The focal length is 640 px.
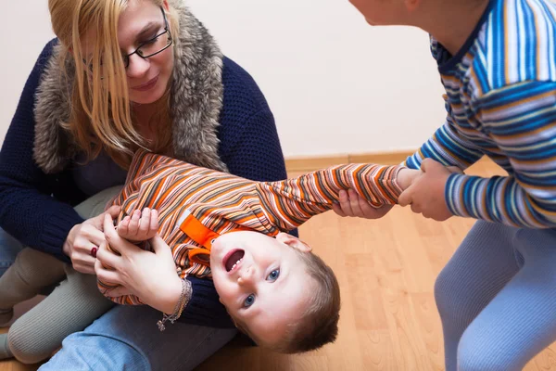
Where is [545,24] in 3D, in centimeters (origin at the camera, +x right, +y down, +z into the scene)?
(38, -23, 92)

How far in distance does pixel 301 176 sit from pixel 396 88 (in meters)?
1.42

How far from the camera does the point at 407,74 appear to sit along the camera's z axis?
2605 millimetres

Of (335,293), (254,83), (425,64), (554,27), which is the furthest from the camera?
(425,64)

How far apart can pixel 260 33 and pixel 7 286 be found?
54.2 inches

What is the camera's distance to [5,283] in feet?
5.60

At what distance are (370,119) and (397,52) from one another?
297 mm

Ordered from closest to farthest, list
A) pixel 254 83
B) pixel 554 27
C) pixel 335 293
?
1. pixel 554 27
2. pixel 335 293
3. pixel 254 83

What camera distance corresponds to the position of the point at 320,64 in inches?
102

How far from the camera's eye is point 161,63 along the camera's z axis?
1414mm

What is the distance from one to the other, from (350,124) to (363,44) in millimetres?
342

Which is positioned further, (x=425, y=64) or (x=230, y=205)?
(x=425, y=64)

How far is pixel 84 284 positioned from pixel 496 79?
1.12 meters

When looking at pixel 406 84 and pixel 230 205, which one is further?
pixel 406 84

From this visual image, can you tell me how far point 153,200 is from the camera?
56.1 inches

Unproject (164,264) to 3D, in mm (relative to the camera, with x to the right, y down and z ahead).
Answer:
(-236, 165, 1325)

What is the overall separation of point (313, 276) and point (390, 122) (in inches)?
60.4

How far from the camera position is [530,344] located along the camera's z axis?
102 centimetres

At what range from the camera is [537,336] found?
1.02m

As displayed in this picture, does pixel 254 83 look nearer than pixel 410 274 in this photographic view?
Yes

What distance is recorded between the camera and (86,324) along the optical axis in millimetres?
1573

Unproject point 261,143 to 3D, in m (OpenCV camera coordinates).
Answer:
(-0.04, -0.10, 1.56)

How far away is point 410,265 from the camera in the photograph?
2.03 m
